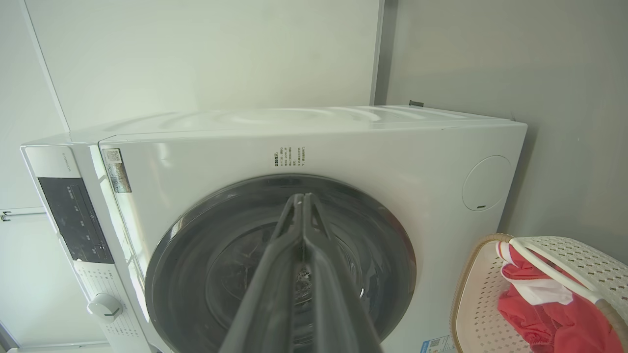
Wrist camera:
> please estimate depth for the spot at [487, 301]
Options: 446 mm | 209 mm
446 mm
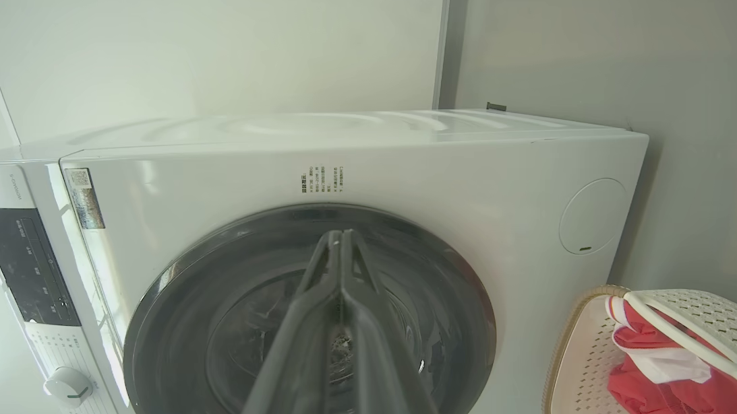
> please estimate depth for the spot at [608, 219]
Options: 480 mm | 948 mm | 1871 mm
480 mm
